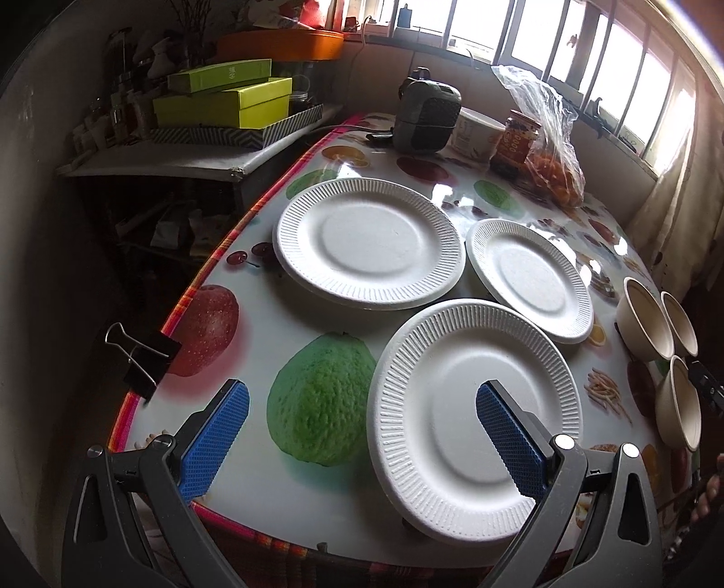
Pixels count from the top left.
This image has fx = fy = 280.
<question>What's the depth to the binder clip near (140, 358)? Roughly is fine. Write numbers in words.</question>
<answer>Sixteen centimetres</answer>
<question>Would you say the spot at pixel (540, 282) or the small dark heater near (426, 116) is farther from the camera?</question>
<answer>The small dark heater near (426, 116)</answer>
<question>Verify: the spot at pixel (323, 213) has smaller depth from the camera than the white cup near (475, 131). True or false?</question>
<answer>True</answer>
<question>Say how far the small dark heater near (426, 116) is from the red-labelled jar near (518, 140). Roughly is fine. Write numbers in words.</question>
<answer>Nineteen centimetres</answer>
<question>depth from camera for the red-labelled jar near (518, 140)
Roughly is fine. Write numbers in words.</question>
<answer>Thirty-eight centimetres</answer>
